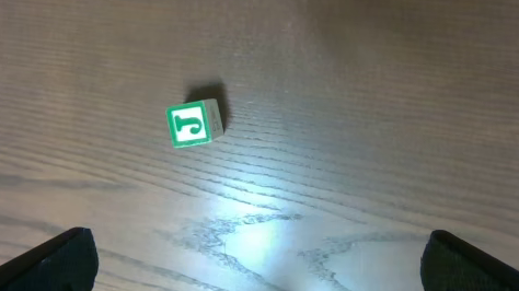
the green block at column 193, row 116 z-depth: 24.5 cm
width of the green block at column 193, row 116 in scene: 3.8 cm
